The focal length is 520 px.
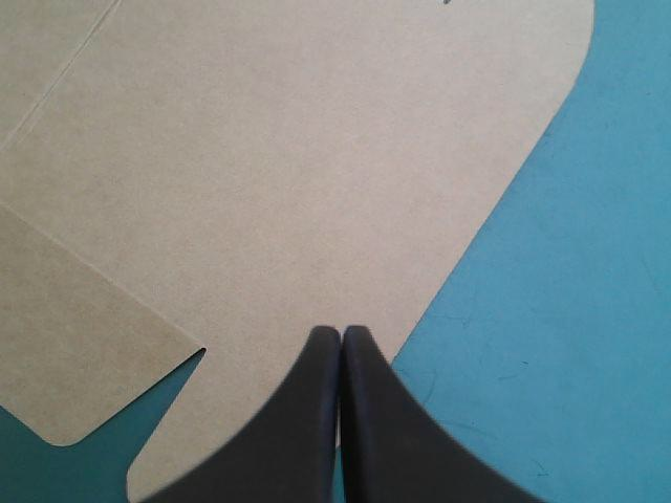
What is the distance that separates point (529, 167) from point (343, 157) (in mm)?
130

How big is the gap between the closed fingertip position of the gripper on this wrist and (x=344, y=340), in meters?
0.014

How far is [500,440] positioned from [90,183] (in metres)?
0.309

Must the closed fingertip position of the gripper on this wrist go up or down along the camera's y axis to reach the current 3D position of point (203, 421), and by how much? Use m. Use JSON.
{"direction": "down", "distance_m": 0.084}

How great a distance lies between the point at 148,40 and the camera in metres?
0.379

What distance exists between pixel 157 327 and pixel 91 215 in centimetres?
8.8

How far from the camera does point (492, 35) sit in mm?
389

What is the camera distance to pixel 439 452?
7.2 cm

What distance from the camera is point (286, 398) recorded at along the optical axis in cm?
8.6

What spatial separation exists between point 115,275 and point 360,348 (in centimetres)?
27.0

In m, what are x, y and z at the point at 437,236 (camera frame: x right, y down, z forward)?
(0.069, 0.006, 0.347)

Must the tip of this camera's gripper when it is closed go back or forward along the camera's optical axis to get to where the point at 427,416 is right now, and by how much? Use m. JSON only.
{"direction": "back", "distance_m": 0.039}

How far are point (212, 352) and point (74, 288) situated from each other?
0.097 meters

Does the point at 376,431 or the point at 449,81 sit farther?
the point at 449,81

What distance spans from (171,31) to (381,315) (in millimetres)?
254

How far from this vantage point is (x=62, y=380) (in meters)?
0.315

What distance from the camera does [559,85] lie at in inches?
14.94

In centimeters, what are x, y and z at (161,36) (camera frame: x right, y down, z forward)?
(-12.5, -14.0, 38.0)

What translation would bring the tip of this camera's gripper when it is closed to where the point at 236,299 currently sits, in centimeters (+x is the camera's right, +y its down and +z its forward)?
(-6.4, 1.4, 20.9)

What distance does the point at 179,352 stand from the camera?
321mm

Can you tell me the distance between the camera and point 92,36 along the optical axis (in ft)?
1.242

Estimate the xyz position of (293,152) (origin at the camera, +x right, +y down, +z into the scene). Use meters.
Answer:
(-0.029, -0.052, 0.359)

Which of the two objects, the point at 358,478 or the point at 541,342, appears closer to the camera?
the point at 358,478

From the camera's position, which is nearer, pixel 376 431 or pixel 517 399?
pixel 376 431

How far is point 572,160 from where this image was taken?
1.196ft
